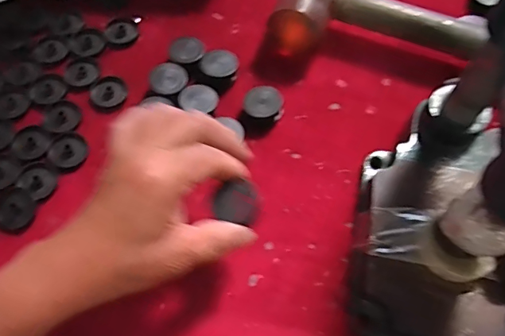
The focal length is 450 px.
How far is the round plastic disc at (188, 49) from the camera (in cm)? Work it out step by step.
Endpoints: (168, 51), (205, 51)
Real size ~ 3.3 cm
Size in pixels = 205 - 168 = 37 px
Distance = focal length * real size / size in pixels = 450 * 3.3 / 37 = 40.1 cm
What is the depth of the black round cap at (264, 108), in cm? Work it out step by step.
Endpoints: (262, 85), (261, 131)
Real size ~ 4.0 cm
Size in pixels = sqrt((262 - 261)**2 + (131 - 85)**2) = 46 px
Distance = focal length * real size / size in pixels = 450 * 4.0 / 46 = 39.1 cm
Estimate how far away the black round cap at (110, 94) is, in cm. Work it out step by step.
Endpoints: (89, 94), (127, 94)
Real size ~ 3.5 cm
Size in pixels = 127 - 89 = 38 px
Distance = focal length * real size / size in pixels = 450 * 3.5 / 38 = 41.4 cm
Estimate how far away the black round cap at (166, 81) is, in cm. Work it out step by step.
Endpoints: (148, 79), (188, 78)
Real size ~ 3.5 cm
Size in pixels = sqrt((188 - 148)**2 + (79 - 78)**2) = 40 px
Distance = focal length * real size / size in pixels = 450 * 3.5 / 40 = 39.4 cm
